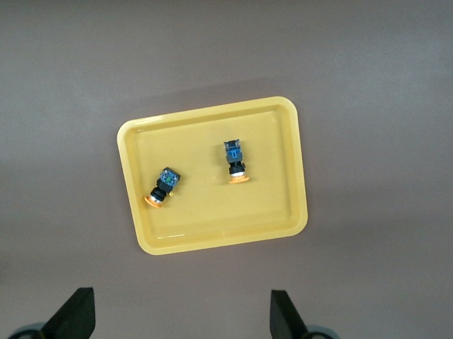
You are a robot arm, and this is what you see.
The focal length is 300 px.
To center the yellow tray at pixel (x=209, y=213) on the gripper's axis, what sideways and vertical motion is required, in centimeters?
2.3cm right; 4.3cm down
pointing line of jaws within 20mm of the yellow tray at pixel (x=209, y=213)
no
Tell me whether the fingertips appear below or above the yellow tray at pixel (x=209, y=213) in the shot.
below
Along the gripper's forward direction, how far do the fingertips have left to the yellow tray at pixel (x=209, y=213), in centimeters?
43.9cm
